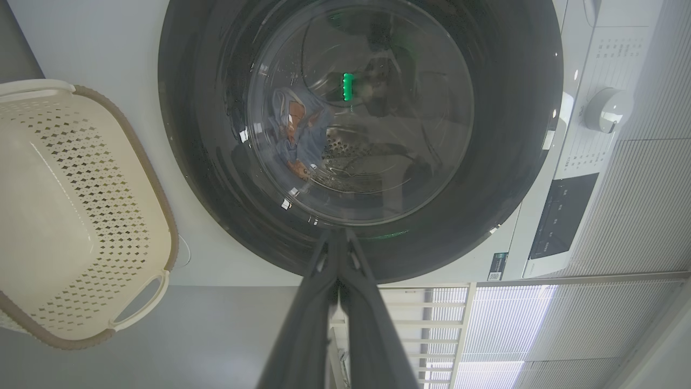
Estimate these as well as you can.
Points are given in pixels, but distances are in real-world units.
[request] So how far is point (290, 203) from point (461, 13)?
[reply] Around 315 mm.
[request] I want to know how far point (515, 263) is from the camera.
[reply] Around 448 mm.
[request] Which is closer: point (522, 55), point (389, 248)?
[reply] Point (522, 55).
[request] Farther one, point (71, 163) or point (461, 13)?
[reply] Point (71, 163).
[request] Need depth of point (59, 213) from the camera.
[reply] Around 382 mm.
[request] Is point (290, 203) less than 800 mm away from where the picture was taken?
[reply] Yes.
